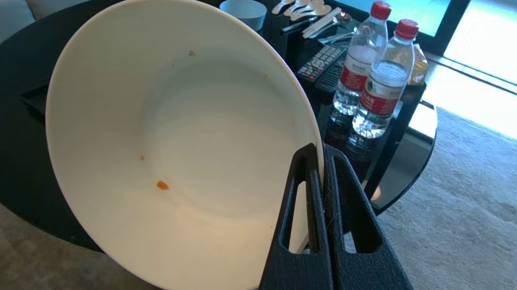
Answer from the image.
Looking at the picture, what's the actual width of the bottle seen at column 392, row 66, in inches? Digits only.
2.4
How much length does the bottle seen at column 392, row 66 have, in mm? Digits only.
228
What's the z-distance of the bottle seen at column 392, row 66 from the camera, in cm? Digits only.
49.8
